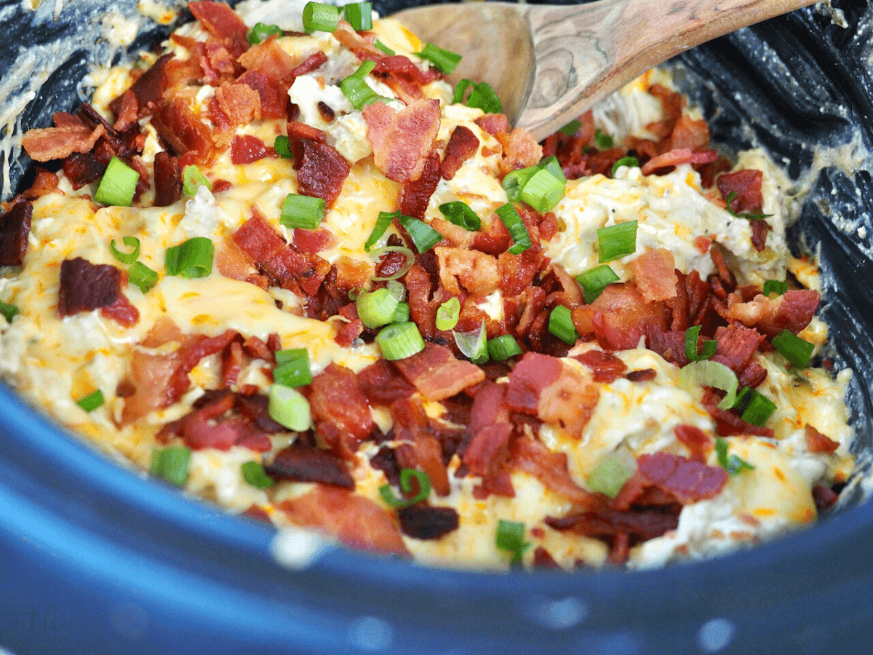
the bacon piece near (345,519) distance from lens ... 30.8 centimetres
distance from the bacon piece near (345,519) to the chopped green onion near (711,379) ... 13.4 centimetres
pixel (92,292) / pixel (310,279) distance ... 7.5 centimetres
